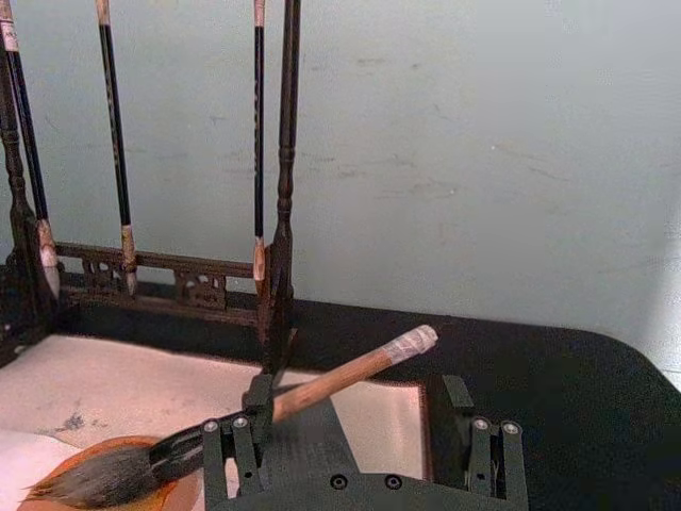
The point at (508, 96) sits 43.5 cm from the camera.
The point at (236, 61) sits 46.6 cm from the camera.
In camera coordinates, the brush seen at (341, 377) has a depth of 25.6 cm.
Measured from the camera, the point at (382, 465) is 29.9 cm away.
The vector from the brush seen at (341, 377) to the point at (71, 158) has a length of 49.0 cm.
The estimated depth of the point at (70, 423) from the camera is 32.6 cm.
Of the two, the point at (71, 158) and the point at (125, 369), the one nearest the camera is the point at (125, 369).
